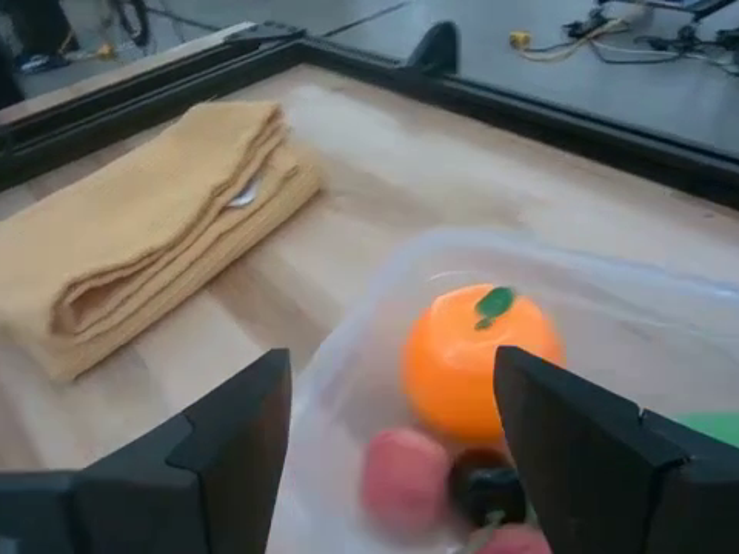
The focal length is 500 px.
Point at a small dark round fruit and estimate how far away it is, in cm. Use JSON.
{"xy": [484, 479], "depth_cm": 14.7}
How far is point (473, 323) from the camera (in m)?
0.160
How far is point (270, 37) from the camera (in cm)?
48.4
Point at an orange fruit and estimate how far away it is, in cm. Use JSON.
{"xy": [479, 317], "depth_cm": 16.1}
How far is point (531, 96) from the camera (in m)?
0.333
